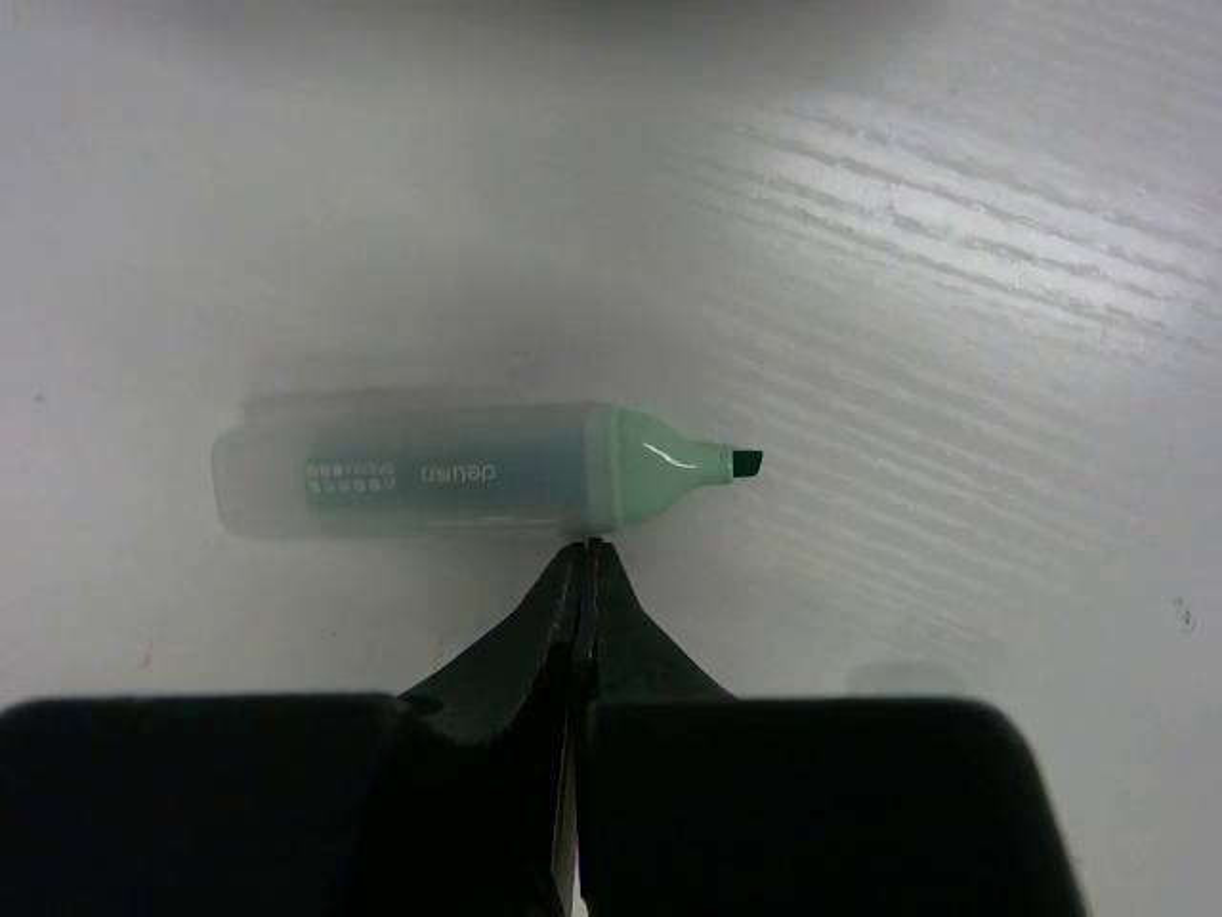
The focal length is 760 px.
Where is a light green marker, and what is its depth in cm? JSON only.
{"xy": [579, 469], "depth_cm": 14.2}
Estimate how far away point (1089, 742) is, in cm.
14.8
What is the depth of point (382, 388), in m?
0.148
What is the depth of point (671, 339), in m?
0.142
